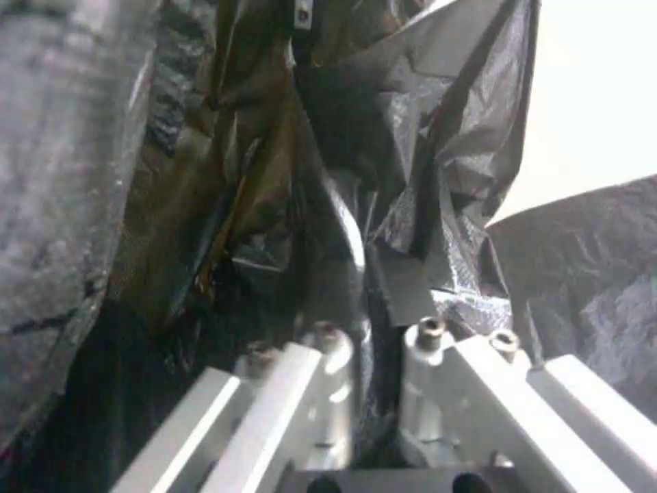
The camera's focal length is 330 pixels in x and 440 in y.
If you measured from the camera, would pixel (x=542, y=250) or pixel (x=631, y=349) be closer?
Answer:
pixel (x=631, y=349)
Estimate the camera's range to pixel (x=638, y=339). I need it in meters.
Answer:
~0.324 m
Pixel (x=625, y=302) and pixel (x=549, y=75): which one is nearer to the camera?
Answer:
pixel (x=625, y=302)
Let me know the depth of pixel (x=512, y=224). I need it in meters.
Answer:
~0.419 m
